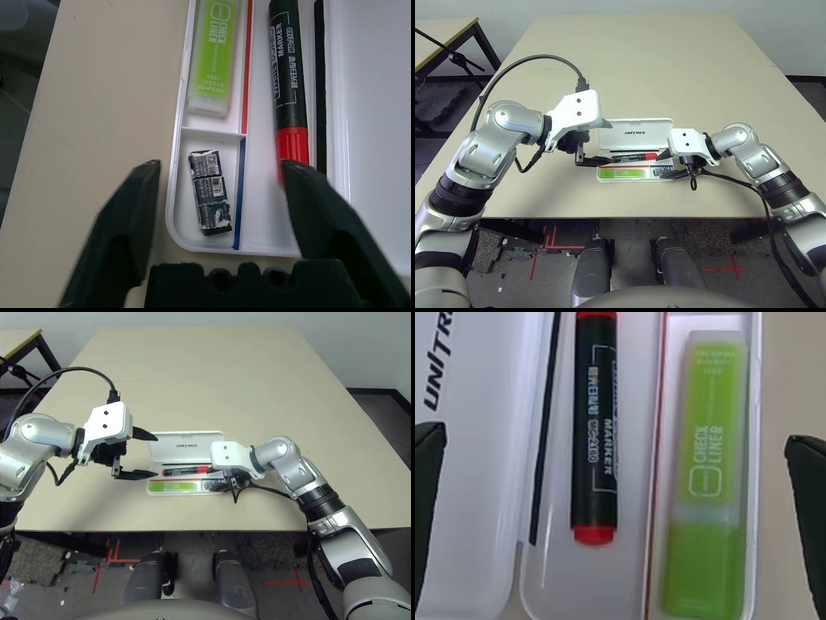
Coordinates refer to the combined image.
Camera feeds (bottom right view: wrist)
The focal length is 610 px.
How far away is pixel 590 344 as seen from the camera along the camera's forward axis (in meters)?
0.246

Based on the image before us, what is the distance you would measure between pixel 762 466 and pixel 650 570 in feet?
0.193

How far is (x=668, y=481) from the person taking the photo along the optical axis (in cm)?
23.8

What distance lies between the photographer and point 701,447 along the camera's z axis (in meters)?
0.231

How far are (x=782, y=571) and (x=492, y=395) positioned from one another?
5.06 inches

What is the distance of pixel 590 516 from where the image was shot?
231 mm

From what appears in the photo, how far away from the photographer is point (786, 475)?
0.235 metres

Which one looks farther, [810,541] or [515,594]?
[515,594]

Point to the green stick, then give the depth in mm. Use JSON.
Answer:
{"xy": [708, 467], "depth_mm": 229}

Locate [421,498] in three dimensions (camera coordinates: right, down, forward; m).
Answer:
(-0.035, 0.006, 0.105)

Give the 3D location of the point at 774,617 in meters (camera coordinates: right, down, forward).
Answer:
(0.055, 0.054, 0.225)

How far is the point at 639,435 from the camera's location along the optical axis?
0.245 meters

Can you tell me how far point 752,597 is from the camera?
0.224 metres

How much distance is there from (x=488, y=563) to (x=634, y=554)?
2.21 inches

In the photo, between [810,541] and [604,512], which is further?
[604,512]

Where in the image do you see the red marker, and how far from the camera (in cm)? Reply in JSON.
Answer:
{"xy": [593, 399], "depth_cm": 24.0}

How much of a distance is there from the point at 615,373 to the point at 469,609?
0.108 meters

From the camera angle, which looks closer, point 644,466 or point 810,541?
point 810,541

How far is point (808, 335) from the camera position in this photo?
24.4 centimetres
